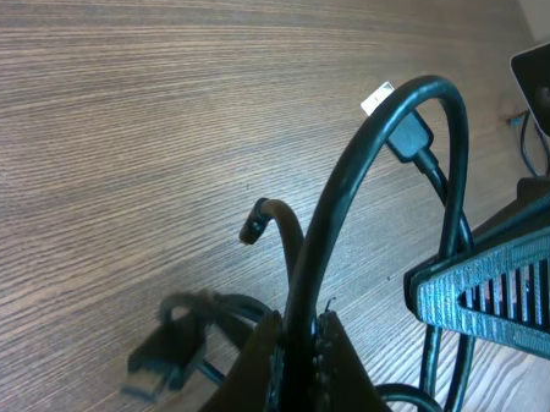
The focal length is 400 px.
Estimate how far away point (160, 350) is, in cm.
21.3
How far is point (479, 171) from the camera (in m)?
0.490
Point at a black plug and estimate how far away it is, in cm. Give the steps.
Location: (166, 357)
Edge pixels: (146, 338), (188, 380)
Size in the image = √((188 − 146)² + (380 − 338)²) = 59 px
Physical size ≈ 3.3 cm
Depth = focal length × physical size ÷ size in the image = 400 × 3.3 ÷ 59 = 22.4 cm
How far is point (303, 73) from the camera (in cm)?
34.0
